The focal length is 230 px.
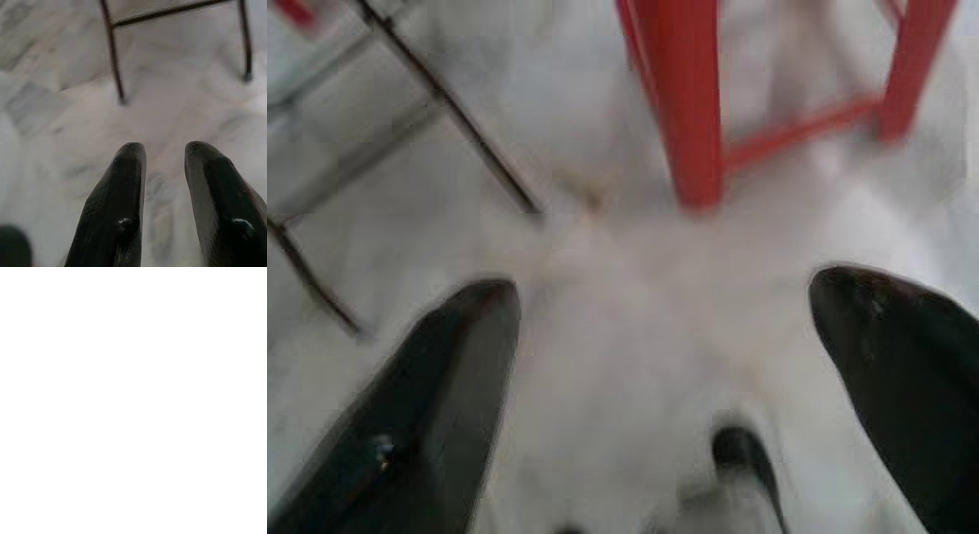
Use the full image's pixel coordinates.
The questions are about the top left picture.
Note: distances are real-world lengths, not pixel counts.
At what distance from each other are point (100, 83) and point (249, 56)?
1.638ft

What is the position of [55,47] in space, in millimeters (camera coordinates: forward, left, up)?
(889, 295, 326)

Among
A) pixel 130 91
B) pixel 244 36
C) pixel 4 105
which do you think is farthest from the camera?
pixel 4 105

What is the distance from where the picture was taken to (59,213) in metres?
0.784

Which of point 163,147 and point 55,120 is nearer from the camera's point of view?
point 163,147

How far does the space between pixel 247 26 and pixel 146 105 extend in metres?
0.391

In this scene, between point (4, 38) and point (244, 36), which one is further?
point (4, 38)

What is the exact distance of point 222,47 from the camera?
75.9cm

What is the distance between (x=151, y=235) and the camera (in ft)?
2.149

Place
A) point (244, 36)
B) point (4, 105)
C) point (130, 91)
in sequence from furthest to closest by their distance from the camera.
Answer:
point (4, 105), point (130, 91), point (244, 36)

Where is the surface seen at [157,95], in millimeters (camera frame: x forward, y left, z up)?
(778, -84, 130)

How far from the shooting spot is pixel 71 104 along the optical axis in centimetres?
83.1

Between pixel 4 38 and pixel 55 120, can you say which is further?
pixel 4 38

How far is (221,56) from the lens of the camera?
2.474 ft

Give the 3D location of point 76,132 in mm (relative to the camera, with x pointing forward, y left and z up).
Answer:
(810, 198, 4)

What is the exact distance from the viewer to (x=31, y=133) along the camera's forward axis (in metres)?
0.854

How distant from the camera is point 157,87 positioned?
30.83 inches

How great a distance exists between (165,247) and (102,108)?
48.8cm

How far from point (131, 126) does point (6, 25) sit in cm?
70.4

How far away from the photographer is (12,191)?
0.840 metres

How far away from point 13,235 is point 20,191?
0.483 feet

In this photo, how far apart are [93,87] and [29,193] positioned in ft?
1.435

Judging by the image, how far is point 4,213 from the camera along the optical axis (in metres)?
0.837
